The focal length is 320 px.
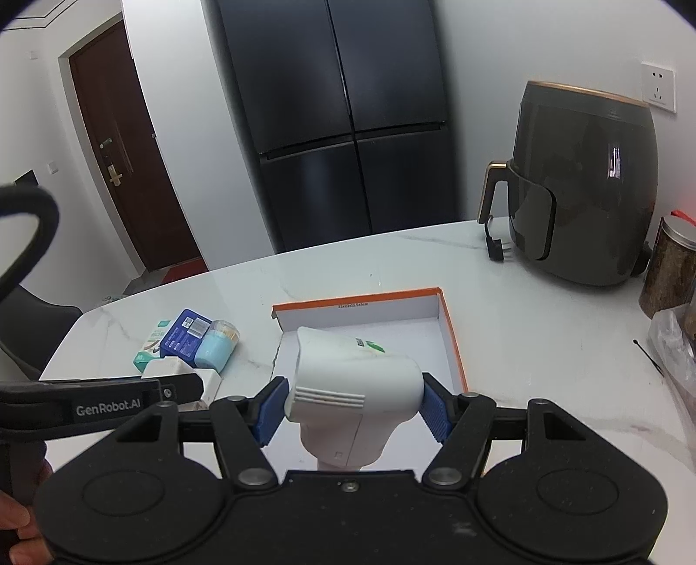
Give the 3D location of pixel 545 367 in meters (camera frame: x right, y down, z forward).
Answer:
(0.232, 0.073, 0.333)

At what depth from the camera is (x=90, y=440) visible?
0.353 m

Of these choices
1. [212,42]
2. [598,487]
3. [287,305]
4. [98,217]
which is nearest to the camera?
[598,487]

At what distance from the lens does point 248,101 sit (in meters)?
1.056

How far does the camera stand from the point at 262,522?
0.044m

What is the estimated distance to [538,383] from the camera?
1.047 ft

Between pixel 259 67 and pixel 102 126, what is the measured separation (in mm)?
1669

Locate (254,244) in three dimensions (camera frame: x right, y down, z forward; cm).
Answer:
(-43.3, -28.0, 141.5)

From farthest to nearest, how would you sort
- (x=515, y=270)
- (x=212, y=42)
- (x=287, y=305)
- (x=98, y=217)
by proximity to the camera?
(x=98, y=217)
(x=212, y=42)
(x=515, y=270)
(x=287, y=305)

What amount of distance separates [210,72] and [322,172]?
64.0cm

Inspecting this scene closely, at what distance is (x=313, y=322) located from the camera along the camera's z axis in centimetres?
45.3

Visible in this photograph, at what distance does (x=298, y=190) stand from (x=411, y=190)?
1.598 ft

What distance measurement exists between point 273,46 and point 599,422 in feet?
4.651

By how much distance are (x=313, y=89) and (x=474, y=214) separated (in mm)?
863

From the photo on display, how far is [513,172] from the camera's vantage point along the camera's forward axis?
422 mm

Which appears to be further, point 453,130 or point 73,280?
point 73,280

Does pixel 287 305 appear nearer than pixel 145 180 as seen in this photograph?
Yes

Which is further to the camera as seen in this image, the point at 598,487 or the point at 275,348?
the point at 275,348

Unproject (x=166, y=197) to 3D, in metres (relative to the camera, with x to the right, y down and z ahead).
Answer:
(-1.361, -0.802, 2.037)

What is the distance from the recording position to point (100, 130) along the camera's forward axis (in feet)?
5.305

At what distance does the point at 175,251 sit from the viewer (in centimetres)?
232.3

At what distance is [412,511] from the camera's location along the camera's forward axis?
0.155ft

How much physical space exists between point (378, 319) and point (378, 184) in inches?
40.47
